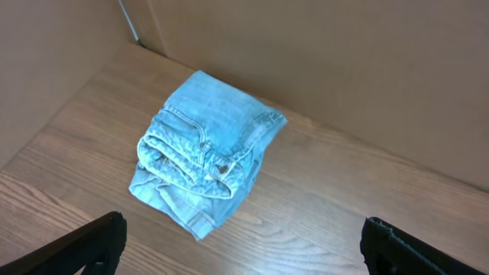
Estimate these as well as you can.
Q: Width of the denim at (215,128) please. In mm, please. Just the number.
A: 213
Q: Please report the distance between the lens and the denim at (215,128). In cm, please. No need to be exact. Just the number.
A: 47
